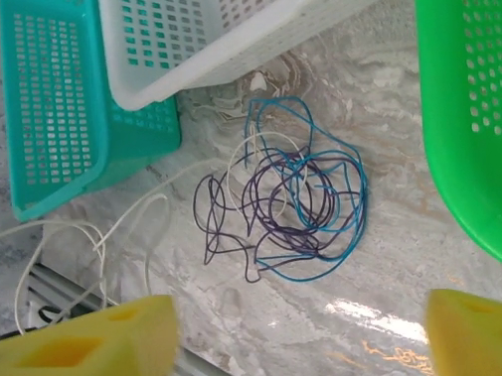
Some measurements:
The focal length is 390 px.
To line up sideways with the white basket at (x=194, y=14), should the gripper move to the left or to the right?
left
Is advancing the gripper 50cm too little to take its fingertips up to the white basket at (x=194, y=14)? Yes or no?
no
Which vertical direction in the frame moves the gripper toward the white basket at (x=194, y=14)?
up
